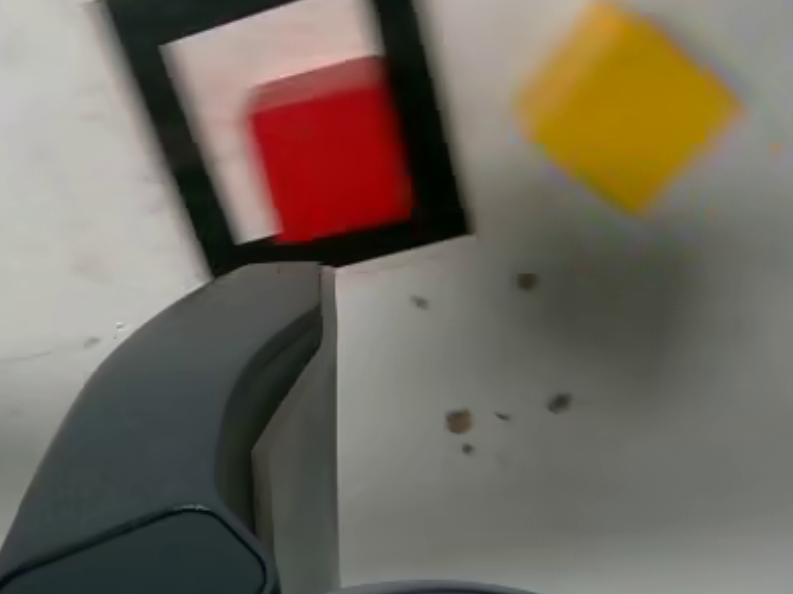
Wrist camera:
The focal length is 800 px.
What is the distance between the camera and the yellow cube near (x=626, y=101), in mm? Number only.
234

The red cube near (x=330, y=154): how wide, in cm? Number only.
4.1

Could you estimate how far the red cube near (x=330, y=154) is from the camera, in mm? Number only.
231

